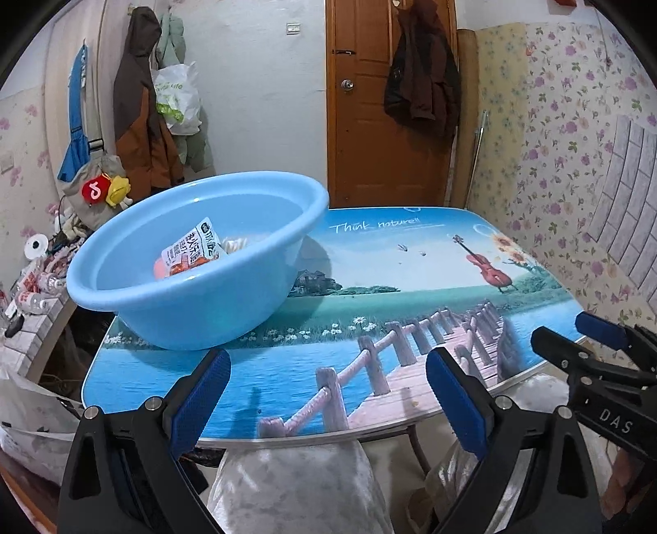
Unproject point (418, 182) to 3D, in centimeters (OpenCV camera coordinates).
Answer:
(65.3, -69.1, 165.0)

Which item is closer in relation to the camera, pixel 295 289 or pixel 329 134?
pixel 295 289

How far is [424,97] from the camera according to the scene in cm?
109.4

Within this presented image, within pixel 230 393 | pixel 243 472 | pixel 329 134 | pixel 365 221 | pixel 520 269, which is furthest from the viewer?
pixel 329 134

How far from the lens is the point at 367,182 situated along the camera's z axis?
5.305ft

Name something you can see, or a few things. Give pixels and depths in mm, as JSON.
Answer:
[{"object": "table", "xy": [411, 329], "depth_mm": 209}, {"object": "white-and-orange snack packet", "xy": [193, 255], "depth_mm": 225}]

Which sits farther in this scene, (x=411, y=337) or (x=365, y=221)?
(x=365, y=221)

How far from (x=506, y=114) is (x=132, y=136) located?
1881 millimetres

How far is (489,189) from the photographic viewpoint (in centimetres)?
131.5

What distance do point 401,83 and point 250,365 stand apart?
152.2cm

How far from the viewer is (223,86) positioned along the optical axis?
1.087 m

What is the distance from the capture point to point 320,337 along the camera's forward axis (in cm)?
20.4

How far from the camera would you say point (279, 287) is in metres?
0.184

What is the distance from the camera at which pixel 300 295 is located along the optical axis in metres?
0.248

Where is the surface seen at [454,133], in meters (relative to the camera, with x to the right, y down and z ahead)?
(0.873, -0.997, 1.374)

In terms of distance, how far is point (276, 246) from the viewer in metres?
0.134

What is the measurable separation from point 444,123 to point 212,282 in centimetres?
164.4

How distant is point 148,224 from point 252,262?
0.762 ft
